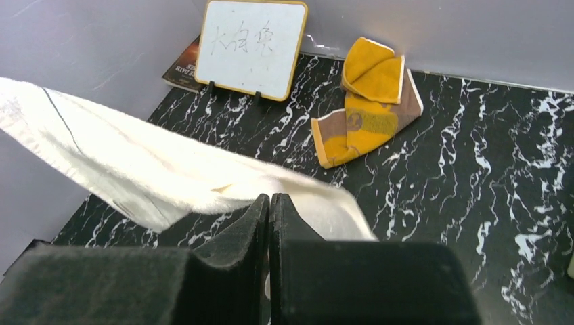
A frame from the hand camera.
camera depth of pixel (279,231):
9.2 cm
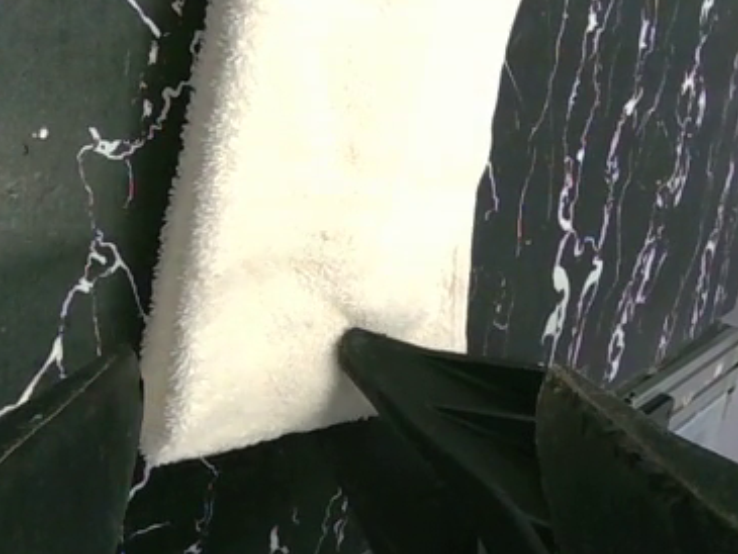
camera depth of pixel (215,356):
25.9 cm
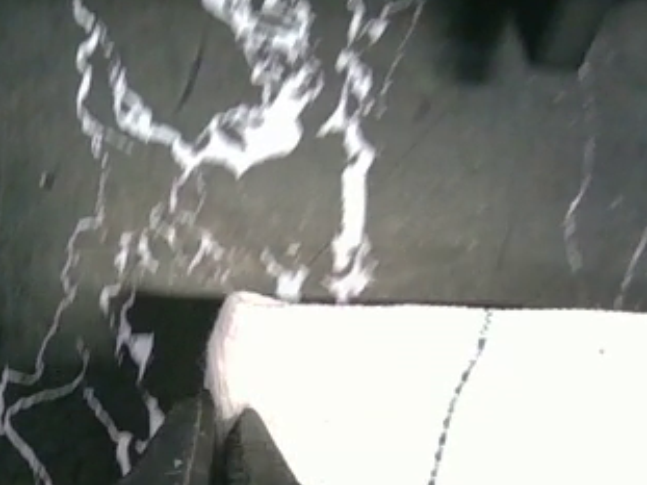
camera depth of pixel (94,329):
19.5 cm
